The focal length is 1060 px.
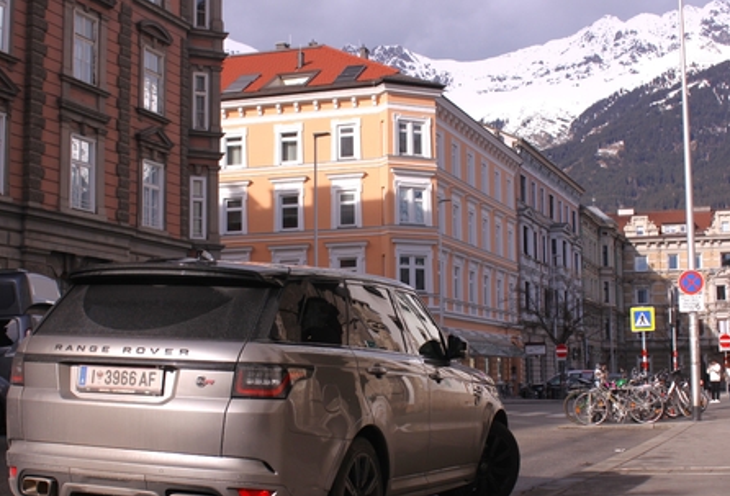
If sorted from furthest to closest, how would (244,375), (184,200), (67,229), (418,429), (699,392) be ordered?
(184,200)
(67,229)
(699,392)
(418,429)
(244,375)

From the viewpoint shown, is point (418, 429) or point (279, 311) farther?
point (418, 429)

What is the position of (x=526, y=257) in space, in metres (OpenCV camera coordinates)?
(11.82, 0.72, 77.77)

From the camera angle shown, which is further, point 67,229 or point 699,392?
point 67,229

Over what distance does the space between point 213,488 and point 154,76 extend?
3164cm

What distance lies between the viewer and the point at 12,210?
1116 inches

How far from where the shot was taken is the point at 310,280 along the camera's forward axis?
6446mm

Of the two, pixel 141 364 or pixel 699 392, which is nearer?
pixel 141 364

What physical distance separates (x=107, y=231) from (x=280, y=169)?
29148 millimetres

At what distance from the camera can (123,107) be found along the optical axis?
33853 mm

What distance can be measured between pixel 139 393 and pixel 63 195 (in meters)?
25.9

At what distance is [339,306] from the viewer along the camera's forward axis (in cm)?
668

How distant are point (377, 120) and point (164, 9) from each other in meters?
24.2

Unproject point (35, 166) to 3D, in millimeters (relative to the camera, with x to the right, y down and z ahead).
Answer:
(-9043, -2239, 29335)

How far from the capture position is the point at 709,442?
16.0 meters

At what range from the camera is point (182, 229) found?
120 ft

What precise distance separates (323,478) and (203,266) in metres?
1.40

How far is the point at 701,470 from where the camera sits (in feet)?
38.2

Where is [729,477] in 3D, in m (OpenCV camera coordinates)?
(3.80, 2.39, 10.98)

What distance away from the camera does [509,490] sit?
9107 mm

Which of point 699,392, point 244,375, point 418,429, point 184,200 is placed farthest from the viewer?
point 184,200

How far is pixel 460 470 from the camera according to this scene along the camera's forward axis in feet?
26.8

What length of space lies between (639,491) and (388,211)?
48920 mm
